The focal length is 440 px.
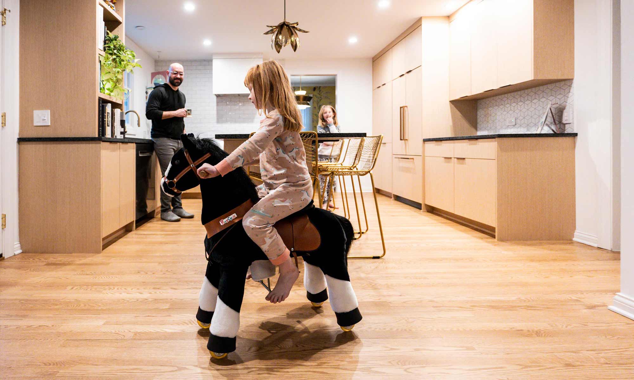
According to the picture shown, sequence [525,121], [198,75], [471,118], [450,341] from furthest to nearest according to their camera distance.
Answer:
1. [198,75]
2. [471,118]
3. [525,121]
4. [450,341]

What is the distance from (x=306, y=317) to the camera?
1.93m

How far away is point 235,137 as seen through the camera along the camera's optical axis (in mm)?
3016

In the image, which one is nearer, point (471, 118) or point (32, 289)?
point (32, 289)

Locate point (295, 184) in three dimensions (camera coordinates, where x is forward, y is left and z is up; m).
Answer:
(1.67, 0.08, 0.02)

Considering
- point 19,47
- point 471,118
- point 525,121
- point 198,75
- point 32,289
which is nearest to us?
point 32,289

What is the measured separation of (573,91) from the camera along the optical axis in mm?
3609

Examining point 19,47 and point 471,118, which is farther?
point 471,118

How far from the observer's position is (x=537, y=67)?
363 cm

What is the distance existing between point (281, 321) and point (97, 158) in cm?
201

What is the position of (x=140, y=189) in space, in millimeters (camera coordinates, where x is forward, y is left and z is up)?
(4277, 1721, 2)

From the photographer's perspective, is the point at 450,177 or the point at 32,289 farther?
the point at 450,177

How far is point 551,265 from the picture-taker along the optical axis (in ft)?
9.16

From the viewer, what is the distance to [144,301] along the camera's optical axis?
213cm

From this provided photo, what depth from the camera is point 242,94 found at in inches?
306

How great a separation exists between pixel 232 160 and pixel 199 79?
7004 mm

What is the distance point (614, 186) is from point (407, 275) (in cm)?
181

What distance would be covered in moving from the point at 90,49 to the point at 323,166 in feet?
6.09

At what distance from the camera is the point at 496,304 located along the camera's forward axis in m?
2.08

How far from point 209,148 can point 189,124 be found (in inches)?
268

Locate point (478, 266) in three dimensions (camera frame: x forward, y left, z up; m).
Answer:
(2.80, -1.03, -0.49)

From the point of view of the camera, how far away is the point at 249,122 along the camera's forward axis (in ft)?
26.1

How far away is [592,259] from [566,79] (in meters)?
1.57
